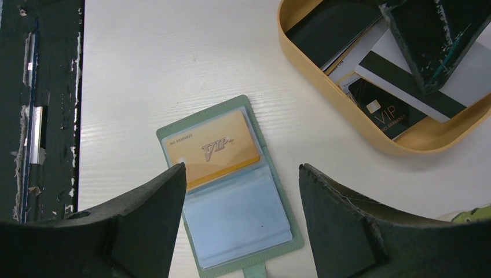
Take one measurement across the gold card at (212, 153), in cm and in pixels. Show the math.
True span ≈ 5.6 cm
Edges: (200, 125), (222, 175)
Apparent span = sqrt((222 - 200)^2 + (175 - 125)^2) = 55 px
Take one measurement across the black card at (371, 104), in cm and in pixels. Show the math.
True span ≈ 5.9 cm
Edges: (349, 91), (408, 127)
Apparent span = sqrt((408 - 349)^2 + (127 - 91)^2) = 69 px
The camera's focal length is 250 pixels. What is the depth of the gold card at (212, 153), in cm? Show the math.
Distance = focal length * true span / apparent span = 250 * 5.6 / 55 = 25.5 cm
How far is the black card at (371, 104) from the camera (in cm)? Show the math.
Distance = focal length * true span / apparent span = 250 * 5.9 / 69 = 21.4 cm
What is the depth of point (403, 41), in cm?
15.4
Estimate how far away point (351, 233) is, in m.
0.076
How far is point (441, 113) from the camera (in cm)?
18.7
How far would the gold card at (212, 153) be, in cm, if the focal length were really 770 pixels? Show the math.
Distance = focal length * true span / apparent span = 770 * 5.6 / 55 = 78.4 cm
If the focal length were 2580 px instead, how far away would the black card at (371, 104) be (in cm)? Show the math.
Distance = focal length * true span / apparent span = 2580 * 5.9 / 69 = 220.6 cm
